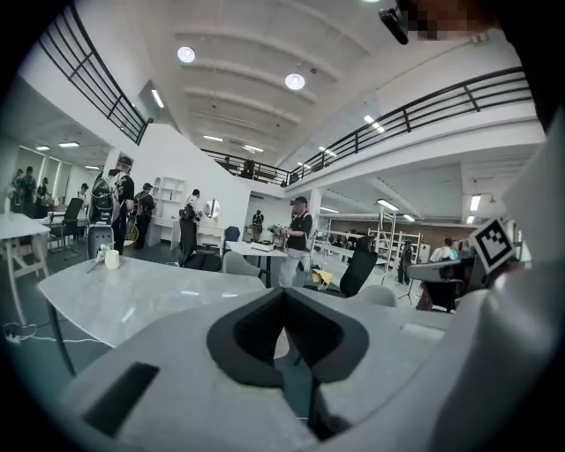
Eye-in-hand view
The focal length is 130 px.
Find the distance between the surface at <211, 117> and the surface at <203, 207>. About 17.6 ft, straight-line.
Check: the surface at <261, 145> nearer than 10 ft to camera? Yes or no? no
Say whether the surface at <232, 168> is located less than 11 ft from the camera that shot this. Yes or no? no
What distance separates the surface at <267, 180> from the camera? 20.2 ft.
Kindly provide the distance between the surface at <232, 168> and the surface at <175, 165>. Estimated: 8.7 ft.
distance camera the surface at <214, 204> The camera is 12.0 ft from the surface at <214, 204>.
What's the depth of the surface at <211, 117> in this frame? 17.2 ft, roughly.
If I'm looking through this camera, how far away is the surface at <203, 207>? 11.5 ft.
